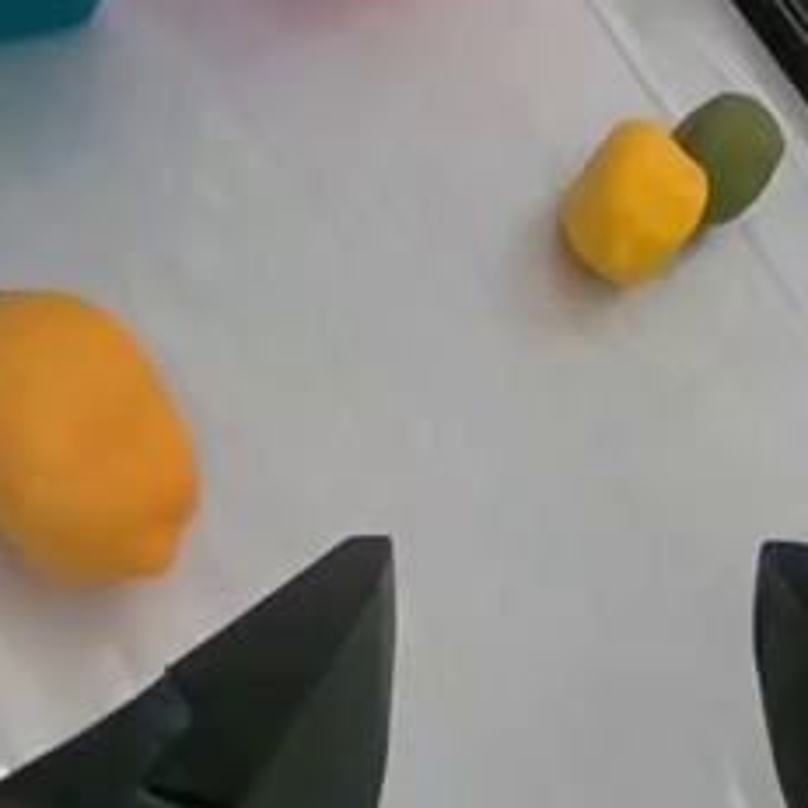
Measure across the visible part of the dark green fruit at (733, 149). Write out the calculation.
True size ≈ 4.6 cm
Endpoints: (717, 96), (751, 203)
Apparent size = √((751 - 717)² + (203 - 96)²) = 112 px
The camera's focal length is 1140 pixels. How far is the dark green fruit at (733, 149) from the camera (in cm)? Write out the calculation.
Distance from the camera = focal length · true size / apparent size = 1140 · 4.6 / 112 = 46.8 cm
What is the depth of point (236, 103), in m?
0.385
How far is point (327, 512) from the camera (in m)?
0.329
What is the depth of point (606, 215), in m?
0.406
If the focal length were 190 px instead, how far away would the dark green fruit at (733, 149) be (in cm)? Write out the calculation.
Distance from the camera = focal length · true size / apparent size = 190 · 4.6 / 112 = 7.8 cm
